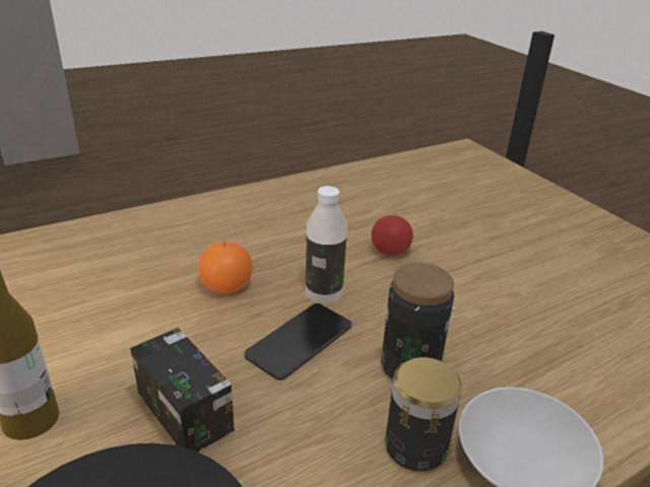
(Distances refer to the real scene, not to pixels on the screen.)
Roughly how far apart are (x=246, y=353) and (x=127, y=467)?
0.694 feet

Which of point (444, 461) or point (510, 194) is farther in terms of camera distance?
point (510, 194)

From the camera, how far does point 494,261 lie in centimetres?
103.0

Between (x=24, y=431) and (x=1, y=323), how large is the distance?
14.8 centimetres

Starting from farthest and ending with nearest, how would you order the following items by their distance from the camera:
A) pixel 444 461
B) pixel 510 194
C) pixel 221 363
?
pixel 510 194 → pixel 221 363 → pixel 444 461

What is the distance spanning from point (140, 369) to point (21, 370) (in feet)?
0.40

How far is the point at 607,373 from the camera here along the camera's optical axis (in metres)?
0.80

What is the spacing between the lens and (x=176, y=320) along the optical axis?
2.845ft

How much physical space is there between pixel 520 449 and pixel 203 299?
498 millimetres

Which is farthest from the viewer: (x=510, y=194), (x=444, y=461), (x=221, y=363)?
(x=510, y=194)

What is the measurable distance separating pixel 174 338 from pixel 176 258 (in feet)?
1.00

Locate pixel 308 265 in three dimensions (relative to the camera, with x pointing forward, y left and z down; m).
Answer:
(0.893, 0.025, 0.033)

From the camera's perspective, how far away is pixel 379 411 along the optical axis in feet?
2.40

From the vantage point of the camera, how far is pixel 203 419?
65.5 cm

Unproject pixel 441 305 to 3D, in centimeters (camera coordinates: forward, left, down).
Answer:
(70.1, -14.0, 7.5)

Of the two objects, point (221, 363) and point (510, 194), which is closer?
point (221, 363)

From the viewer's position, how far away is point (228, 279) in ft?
2.90

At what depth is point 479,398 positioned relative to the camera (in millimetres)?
705

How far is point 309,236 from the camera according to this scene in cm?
86.6

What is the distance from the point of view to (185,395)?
0.64 meters

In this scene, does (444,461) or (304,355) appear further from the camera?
(304,355)

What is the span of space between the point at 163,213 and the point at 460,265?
0.56m

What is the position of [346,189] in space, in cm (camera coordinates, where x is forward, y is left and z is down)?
(124.5, -4.6, -11.5)
